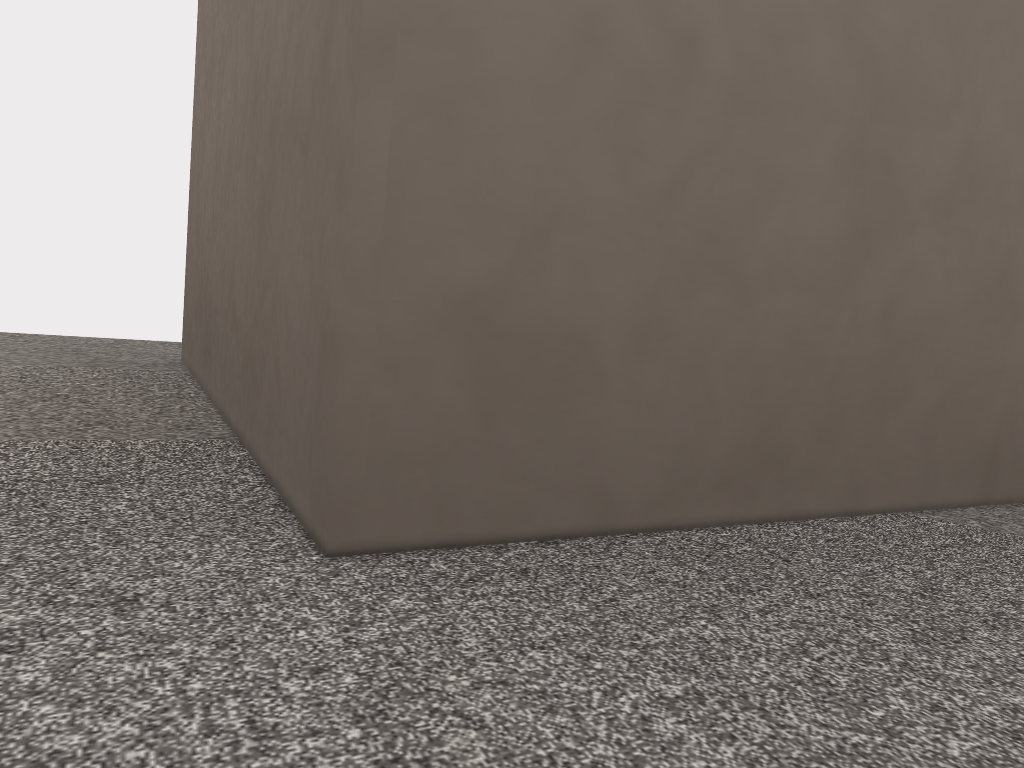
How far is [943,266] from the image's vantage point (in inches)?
103.37

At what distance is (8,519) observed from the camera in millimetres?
1749

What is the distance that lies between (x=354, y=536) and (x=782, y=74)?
177.4 cm

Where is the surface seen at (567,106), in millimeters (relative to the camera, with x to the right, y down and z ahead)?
(139, -694, 1832)

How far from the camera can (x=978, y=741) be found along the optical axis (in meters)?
1.15

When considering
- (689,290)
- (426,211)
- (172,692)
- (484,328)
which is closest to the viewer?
(172,692)

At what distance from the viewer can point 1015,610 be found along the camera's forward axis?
1.76 metres

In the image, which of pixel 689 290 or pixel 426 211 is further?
pixel 689 290

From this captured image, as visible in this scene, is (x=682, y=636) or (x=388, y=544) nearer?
(x=682, y=636)

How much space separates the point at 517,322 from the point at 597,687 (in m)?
0.92

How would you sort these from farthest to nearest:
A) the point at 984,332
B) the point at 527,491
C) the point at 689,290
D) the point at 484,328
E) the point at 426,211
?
1. the point at 984,332
2. the point at 689,290
3. the point at 527,491
4. the point at 484,328
5. the point at 426,211

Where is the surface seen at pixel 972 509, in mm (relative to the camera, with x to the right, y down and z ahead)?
(1799, 490, 2861)

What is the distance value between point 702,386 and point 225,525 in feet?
4.49

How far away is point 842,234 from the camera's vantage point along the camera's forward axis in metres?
2.36

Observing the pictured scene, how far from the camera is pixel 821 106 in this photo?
7.354 feet

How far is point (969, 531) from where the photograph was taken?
8.208 feet

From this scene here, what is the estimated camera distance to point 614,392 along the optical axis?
2014 mm

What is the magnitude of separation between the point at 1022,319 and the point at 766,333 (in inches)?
55.31

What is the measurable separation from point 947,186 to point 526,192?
1697 mm

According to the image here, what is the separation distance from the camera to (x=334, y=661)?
3.982 feet

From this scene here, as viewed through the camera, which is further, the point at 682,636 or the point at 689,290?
the point at 689,290

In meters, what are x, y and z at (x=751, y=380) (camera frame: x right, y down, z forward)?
(0.737, -0.011, 2.252)

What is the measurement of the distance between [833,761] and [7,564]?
1.56 metres
